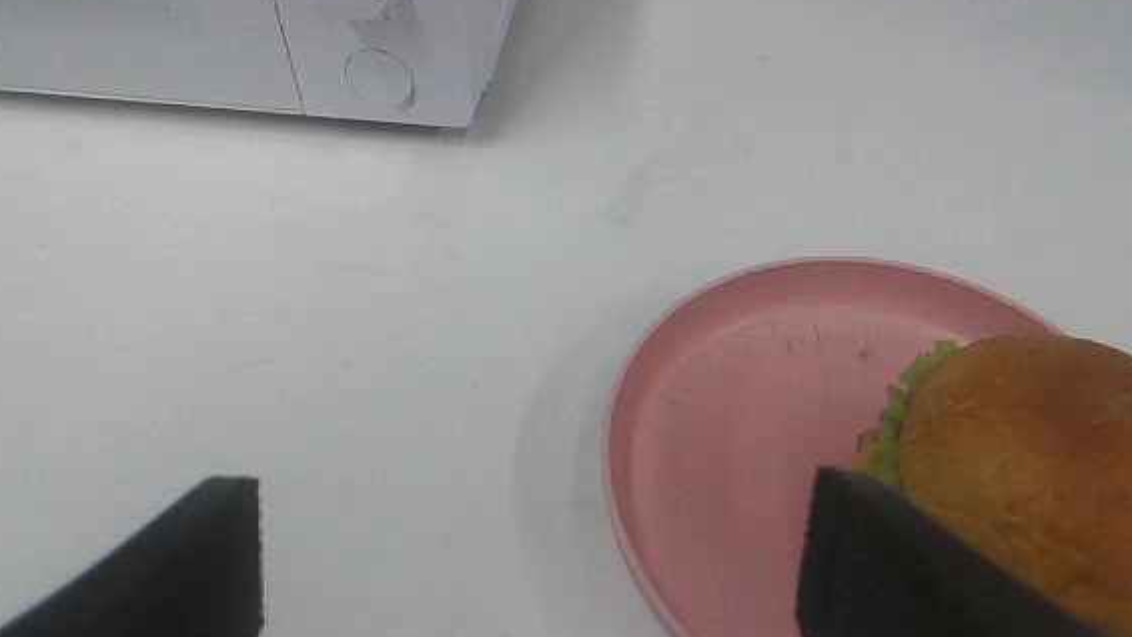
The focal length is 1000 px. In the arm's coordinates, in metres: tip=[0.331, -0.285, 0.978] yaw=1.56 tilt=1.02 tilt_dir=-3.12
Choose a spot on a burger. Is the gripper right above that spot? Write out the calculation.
Burger: at (1044, 443)
Spot straight below the gripper: below the picture
Error right in the picture ≈ 0.148 m
Error up in the picture ≈ 0.095 m
Picture right, in the arm's axes = (cos(yaw), sin(yaw)) = (cos(1.56), sin(1.56)) = (0.011, 1.000)
Picture up, in the arm's axes = (-sin(yaw), cos(yaw)) = (-1.000, 0.011)
Move = error right * picture right + error up * picture up = 0.148 * (0.011, 1.000) + 0.095 * (-1.000, 0.011) = (-0.093, 0.149) m
Target = tip + move = (0.331, -0.285) + (-0.093, 0.149) = (0.238, -0.136) m
Distance to move = sqrt((-0.093)^2 + 0.149^2) = 0.176 m
Lined up (within 0.02 m)? 0.176 >= 0.02, so no
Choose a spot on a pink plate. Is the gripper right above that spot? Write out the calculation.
Pink plate: at (752, 405)
Spot straight below the gripper: below the picture
Error right in the picture ≈ 0.090 m
Error up in the picture ≈ 0.172 m
Picture right, in the arm's axes = (cos(yaw), sin(yaw)) = (cos(1.56), sin(1.56)) = (0.011, 1.000)
Picture up, in the arm's axes = (-sin(yaw), cos(yaw)) = (-1.000, 0.011)
Move = error right * picture right + error up * picture up = 0.090 * (0.011, 1.000) + 0.172 * (-1.000, 0.011) = (-0.171, 0.092) m
Target = tip + move = (0.331, -0.285) + (-0.171, 0.092) = (0.160, -0.193) m
Distance to move = sqrt((-0.171)^2 + 0.092^2) = 0.194 m
Lined up (within 0.02 m)? 0.194 >= 0.02, so no
